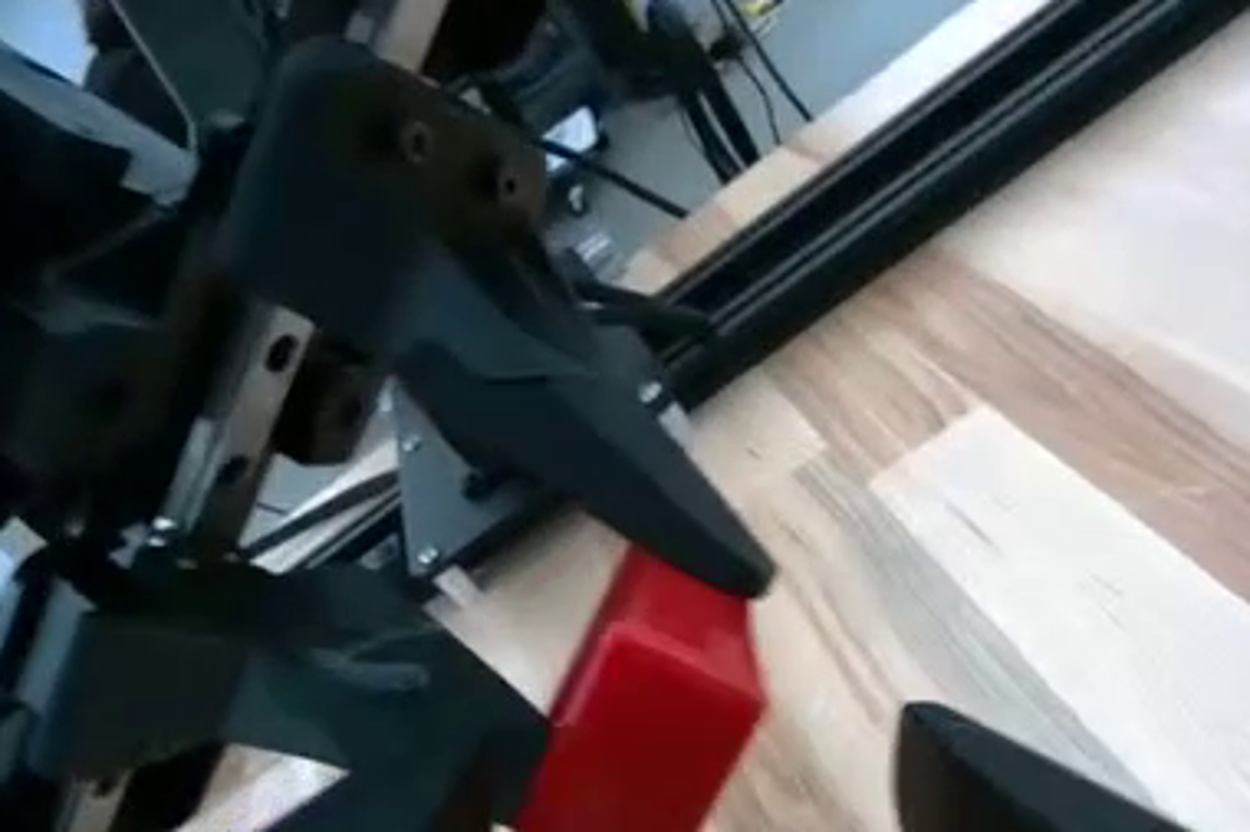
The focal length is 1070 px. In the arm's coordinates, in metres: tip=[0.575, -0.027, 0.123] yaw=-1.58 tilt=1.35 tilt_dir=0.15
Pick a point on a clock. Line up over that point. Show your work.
Clock: pixel (626, 764)
Going straight down, the gripper lands at: (707, 745)
Gap right in the image ≈ -0.005 m
Gap up in the image ≈ -0.006 m
Image right, in the arm's axes = (cos(yaw), sin(yaw)) = (cos(-1.58), sin(-1.58)) = (-0.009, -1.000)
Image up, in the arm's axes = (-sin(yaw), cos(yaw)) = (1.000, -0.009)
Move = gap right × image right + gap up × image up = -0.005 × (-0.009, -1.000) + (-0.006) × (1.000, -0.009) = (-0.006, 0.005) m
Target = tip + move = (0.575, -0.027) + (-0.006, 0.005) = (0.569, -0.022) m
Distance to move = √((-0.006)² + 0.005²) = 0.008 m
Lined up before moving (within 0.02 m)? 0.008 < 0.02, so yes
